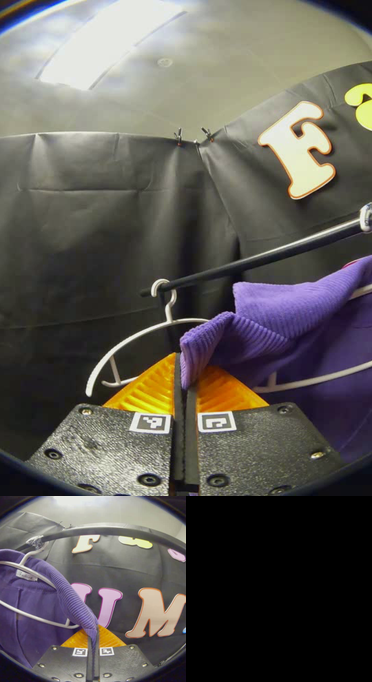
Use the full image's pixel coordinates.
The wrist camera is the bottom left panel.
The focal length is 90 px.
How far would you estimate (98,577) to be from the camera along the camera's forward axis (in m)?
0.437

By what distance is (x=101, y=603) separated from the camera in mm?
412

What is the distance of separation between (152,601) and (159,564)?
247 mm

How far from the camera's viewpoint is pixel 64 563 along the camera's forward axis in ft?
1.777

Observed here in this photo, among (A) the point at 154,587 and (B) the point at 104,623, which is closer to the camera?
(A) the point at 154,587

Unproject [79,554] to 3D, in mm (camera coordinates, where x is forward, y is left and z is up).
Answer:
(514, 88, 265)

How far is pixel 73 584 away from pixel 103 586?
178 millimetres

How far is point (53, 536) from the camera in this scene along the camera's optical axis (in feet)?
0.373

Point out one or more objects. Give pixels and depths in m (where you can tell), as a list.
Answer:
- hanger (20, 567)
- sweater (30, 625)
- rail (123, 530): 0.084 m

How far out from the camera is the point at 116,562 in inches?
16.48

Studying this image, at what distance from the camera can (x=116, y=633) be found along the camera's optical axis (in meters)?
0.364

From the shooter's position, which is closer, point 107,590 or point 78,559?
point 107,590

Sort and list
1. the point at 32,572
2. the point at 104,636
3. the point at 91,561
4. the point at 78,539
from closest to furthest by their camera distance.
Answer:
the point at 104,636
the point at 32,572
the point at 91,561
the point at 78,539

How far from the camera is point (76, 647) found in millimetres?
70

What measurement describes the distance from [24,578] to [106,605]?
1.197 ft

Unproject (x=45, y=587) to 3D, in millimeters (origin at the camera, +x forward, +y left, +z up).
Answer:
(148, 98, 5)

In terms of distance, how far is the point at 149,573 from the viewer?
346mm

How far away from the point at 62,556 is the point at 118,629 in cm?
66.4
